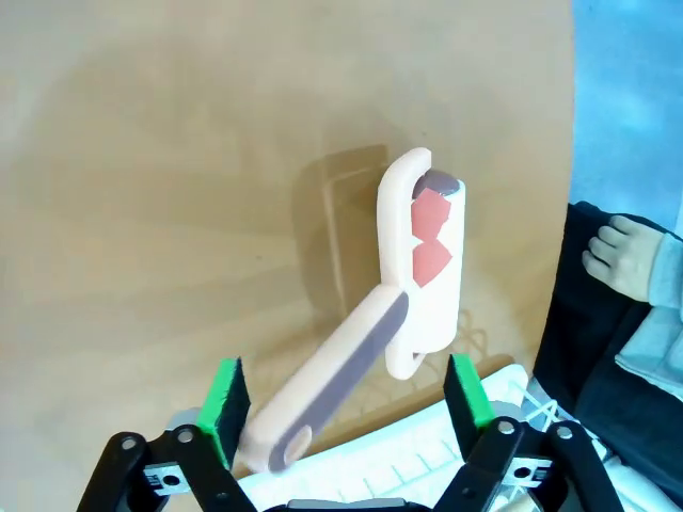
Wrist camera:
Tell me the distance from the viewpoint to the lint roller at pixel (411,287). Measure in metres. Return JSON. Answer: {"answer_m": 0.196}
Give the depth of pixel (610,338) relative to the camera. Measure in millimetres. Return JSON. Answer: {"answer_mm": 449}
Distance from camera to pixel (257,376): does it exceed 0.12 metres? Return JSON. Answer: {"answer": true}
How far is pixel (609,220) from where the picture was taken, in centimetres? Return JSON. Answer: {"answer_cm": 47.7}
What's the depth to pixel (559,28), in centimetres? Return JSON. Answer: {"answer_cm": 21.5}
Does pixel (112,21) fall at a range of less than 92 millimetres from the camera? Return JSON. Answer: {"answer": false}
